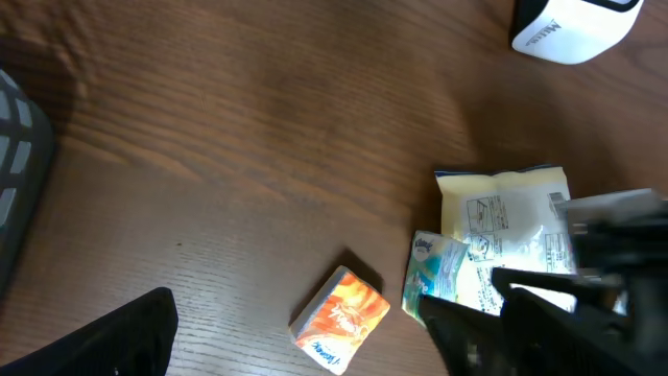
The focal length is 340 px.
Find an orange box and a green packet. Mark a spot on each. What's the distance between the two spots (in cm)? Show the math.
Orange box: pixel (341, 320), depth ≈ 27.5 cm
Green packet: pixel (438, 265), depth ≈ 27.0 cm
Difference in the image plane ≈ 8.9 cm
Depth difference = 27.5 - 27.0 = 0.5 cm
Straight-line distance = √(difference in the image plane² + depth difference²) = √(8.9² + 0.5²) = 8.9 cm
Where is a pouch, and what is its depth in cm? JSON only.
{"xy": [501, 209], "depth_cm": 29.3}
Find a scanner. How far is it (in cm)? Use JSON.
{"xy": [570, 25], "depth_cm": 29.5}
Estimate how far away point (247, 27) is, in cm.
29.2
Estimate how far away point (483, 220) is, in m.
0.295
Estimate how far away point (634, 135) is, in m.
0.371
